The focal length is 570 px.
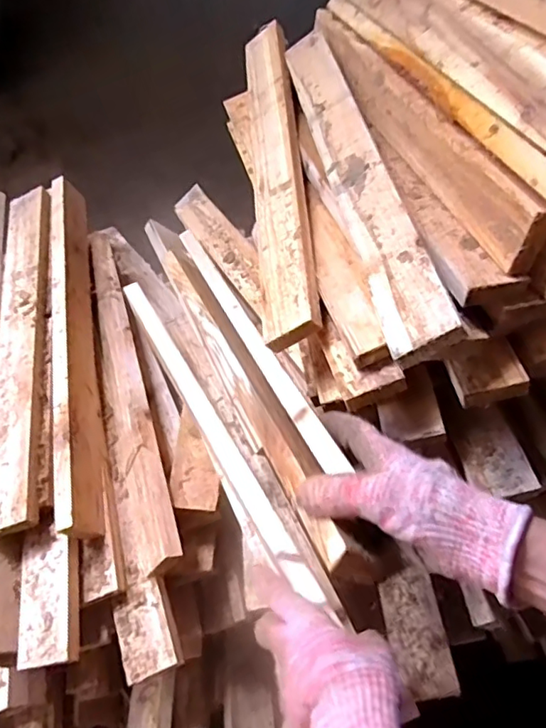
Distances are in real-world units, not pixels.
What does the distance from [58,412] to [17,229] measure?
0.321 m

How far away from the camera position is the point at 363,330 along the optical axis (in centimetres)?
46.4

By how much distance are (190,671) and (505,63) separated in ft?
2.329

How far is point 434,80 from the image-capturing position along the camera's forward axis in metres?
0.510

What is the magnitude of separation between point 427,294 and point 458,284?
3.4cm

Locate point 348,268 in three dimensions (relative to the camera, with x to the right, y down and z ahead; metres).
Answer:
(0.068, -0.087, 0.514)

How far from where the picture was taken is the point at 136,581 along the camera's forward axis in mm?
568

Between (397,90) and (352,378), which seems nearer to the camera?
(352,378)

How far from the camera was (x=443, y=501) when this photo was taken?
350 mm

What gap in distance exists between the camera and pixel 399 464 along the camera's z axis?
382mm

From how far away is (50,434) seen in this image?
0.606 metres

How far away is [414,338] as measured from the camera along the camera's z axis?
396 mm

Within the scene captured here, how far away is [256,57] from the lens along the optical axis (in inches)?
28.99

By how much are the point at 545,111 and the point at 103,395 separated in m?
0.540

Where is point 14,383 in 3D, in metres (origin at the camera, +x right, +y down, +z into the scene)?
(-0.289, 0.022, 0.632)

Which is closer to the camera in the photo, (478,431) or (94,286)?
(478,431)

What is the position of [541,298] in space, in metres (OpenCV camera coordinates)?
(0.205, -0.050, 0.431)

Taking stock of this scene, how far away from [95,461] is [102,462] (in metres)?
0.012

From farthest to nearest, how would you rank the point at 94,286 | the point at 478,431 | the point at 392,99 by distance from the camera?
1. the point at 94,286
2. the point at 392,99
3. the point at 478,431

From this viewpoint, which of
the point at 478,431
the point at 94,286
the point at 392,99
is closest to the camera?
the point at 478,431

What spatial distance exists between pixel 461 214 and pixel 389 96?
7.13 inches

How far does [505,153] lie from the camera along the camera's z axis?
0.412 meters
